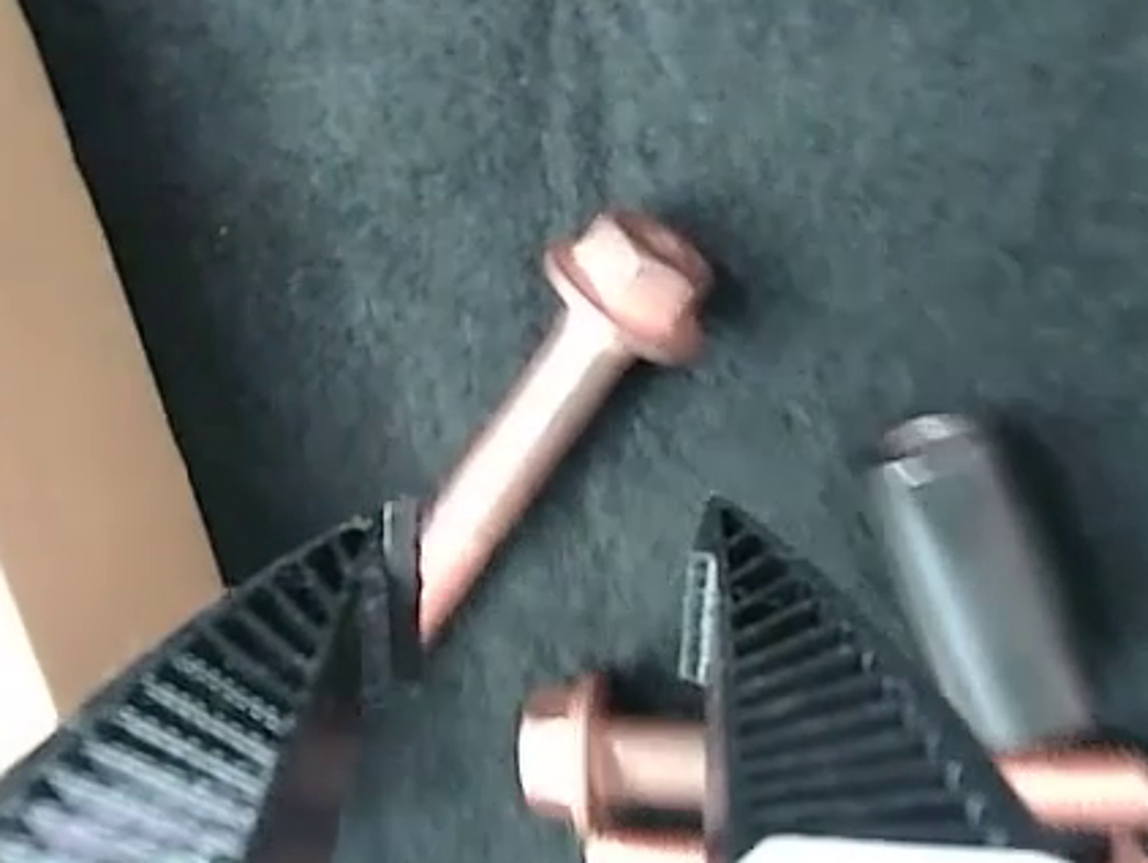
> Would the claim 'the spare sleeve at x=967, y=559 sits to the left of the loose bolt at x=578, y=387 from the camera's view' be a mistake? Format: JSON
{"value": "yes"}
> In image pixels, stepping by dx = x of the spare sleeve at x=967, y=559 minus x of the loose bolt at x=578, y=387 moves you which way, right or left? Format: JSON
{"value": "right"}
